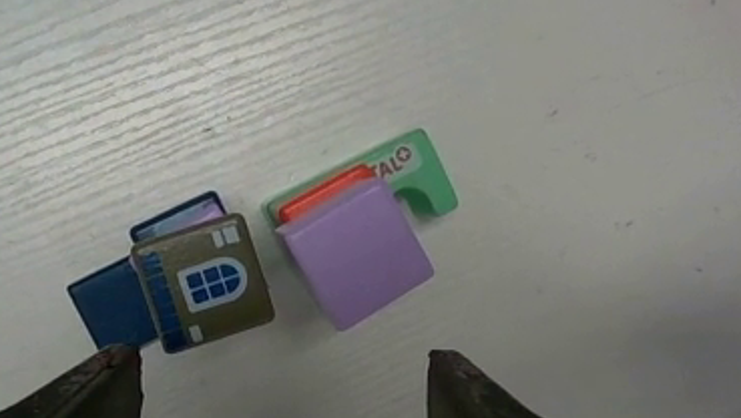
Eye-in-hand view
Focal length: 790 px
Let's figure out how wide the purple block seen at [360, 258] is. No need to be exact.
1 inch.
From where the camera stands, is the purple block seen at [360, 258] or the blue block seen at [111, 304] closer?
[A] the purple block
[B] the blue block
A
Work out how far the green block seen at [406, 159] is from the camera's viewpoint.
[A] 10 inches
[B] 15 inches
A
